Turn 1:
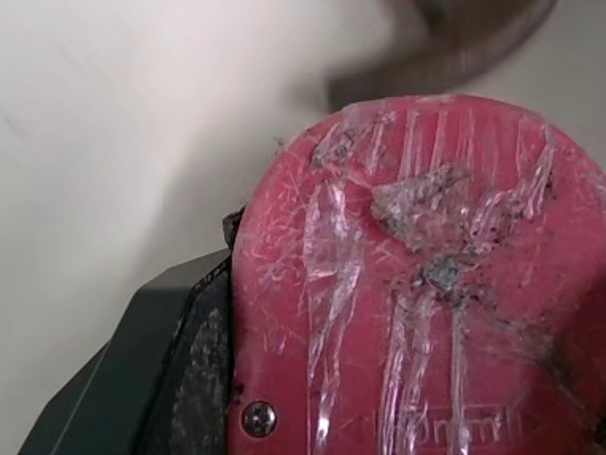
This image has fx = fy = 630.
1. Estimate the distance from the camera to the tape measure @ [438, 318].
roughly 8.1cm
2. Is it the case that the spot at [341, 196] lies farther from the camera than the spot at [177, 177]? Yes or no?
no
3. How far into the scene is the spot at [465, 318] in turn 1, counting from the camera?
roughly 8.1cm
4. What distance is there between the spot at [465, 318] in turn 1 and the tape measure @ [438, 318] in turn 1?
roughly 0.4cm
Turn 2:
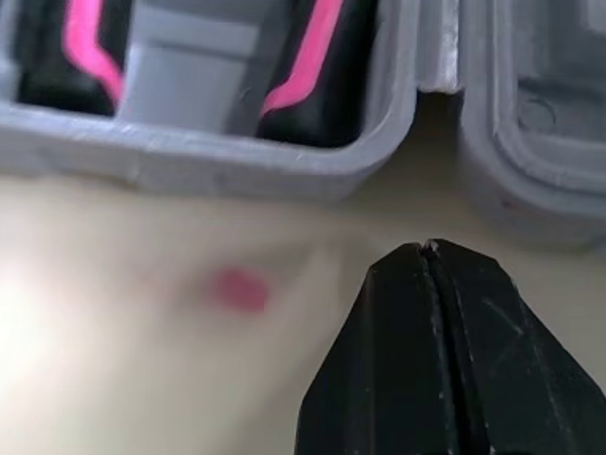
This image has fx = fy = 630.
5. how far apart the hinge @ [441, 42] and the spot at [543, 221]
roughly 3.1cm
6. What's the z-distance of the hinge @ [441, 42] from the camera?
roughly 9.2cm
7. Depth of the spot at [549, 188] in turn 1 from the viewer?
roughly 8.4cm
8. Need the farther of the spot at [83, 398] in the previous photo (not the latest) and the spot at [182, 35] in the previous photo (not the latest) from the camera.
the spot at [182, 35] in the previous photo (not the latest)
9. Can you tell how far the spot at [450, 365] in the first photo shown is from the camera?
roughly 7.9cm
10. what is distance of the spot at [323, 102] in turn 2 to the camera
roughly 9.4cm
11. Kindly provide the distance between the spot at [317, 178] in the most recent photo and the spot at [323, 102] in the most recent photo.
roughly 1.2cm
